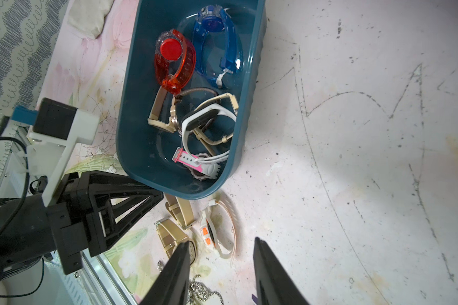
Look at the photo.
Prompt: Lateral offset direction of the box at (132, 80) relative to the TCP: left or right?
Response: left

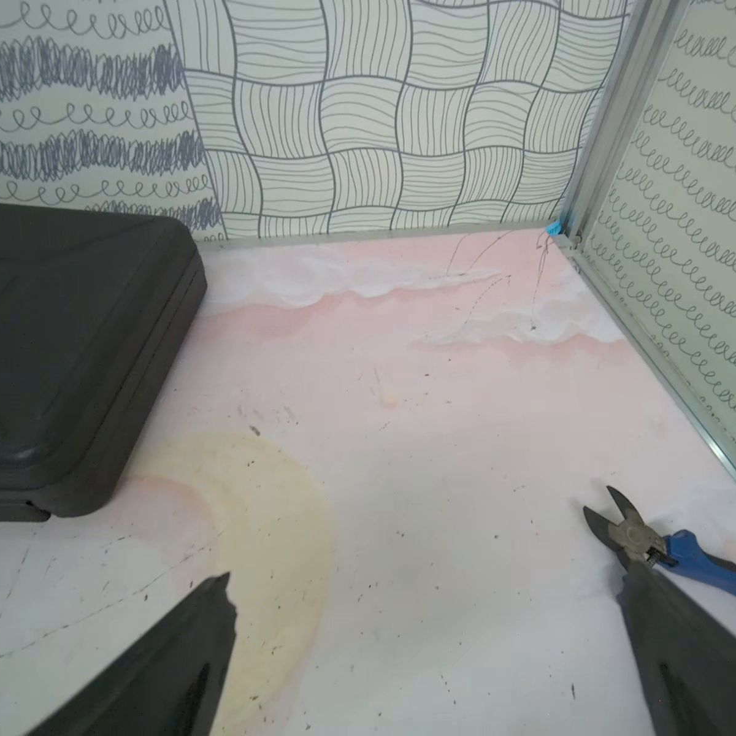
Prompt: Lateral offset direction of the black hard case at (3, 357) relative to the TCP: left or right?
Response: left

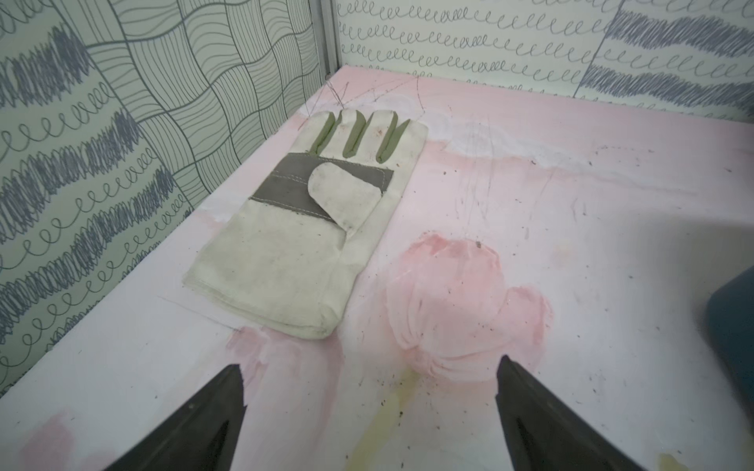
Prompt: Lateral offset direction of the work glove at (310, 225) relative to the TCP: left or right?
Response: left

